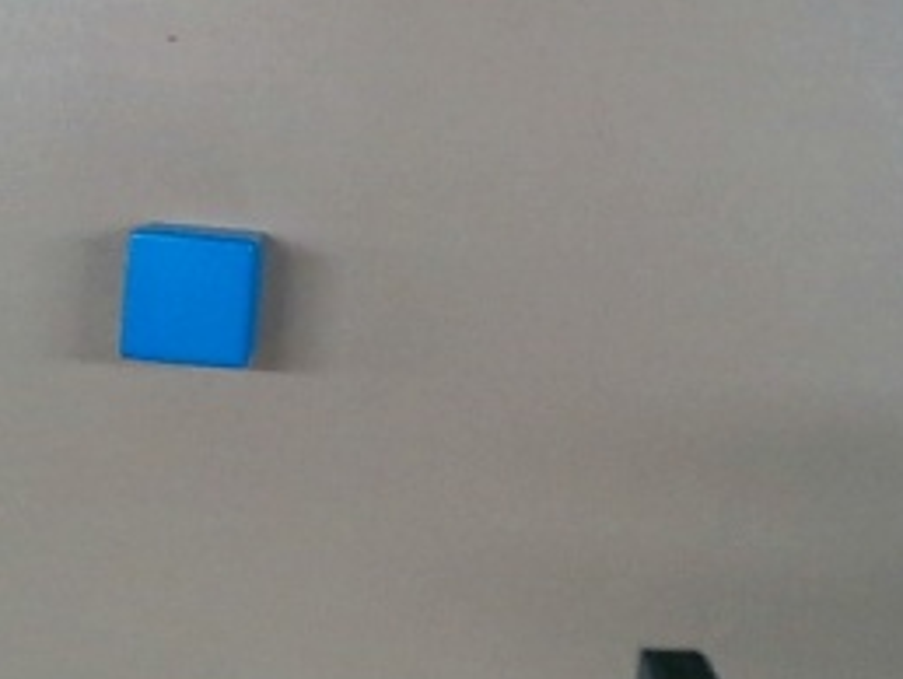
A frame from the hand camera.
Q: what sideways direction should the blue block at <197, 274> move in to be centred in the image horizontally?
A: Right
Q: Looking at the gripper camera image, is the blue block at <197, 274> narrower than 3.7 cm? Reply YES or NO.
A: NO
